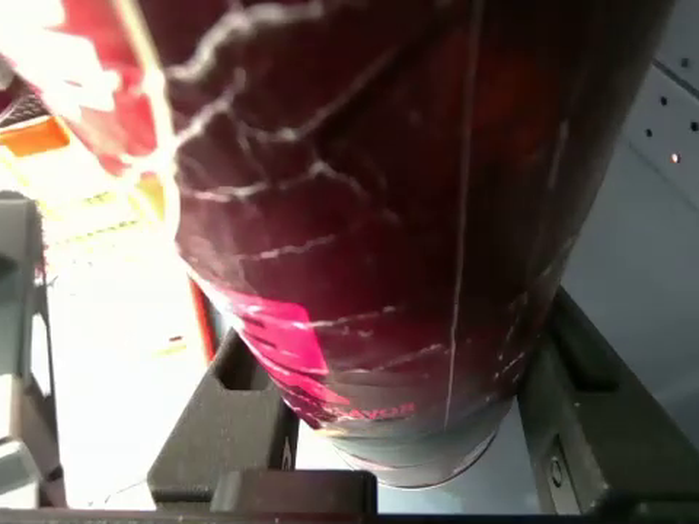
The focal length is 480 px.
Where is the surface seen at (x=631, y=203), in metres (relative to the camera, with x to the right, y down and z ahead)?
(0.175, -0.037, 0.287)

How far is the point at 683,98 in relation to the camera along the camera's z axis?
0.808ft

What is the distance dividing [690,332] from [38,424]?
0.440m

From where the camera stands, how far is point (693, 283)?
0.256m

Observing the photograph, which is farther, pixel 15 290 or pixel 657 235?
pixel 15 290

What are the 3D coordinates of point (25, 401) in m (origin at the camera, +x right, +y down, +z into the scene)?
(-0.240, 0.103, 0.364)

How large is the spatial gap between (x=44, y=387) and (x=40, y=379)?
0.010 metres

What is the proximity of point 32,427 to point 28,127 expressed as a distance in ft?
1.445

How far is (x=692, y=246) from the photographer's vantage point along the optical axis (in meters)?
0.264

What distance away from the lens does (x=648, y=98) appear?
0.881 ft

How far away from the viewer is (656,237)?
272 millimetres

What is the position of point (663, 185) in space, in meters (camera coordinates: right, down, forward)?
(0.191, -0.047, 0.281)

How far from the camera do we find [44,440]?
366 mm

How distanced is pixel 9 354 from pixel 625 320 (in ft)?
1.429

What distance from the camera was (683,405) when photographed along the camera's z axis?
231 mm

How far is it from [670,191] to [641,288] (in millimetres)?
67

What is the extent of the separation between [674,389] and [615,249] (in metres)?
0.084

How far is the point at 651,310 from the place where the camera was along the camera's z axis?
25.4 centimetres

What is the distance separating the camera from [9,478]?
34.8 cm
